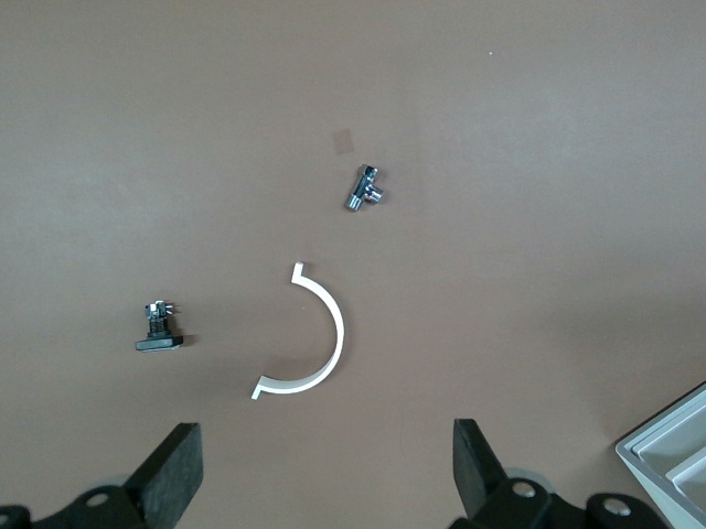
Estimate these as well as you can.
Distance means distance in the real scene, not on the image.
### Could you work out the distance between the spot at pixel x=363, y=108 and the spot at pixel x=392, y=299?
0.250 metres

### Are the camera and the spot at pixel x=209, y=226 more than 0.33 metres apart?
Yes

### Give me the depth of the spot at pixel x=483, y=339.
It's 0.582 metres away.

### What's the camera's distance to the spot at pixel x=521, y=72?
0.535 metres.

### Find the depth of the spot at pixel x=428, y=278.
About 0.571 metres from the camera.

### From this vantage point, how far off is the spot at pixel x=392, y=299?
I'd estimate 0.575 metres.

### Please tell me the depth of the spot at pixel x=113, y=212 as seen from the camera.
About 0.561 metres.

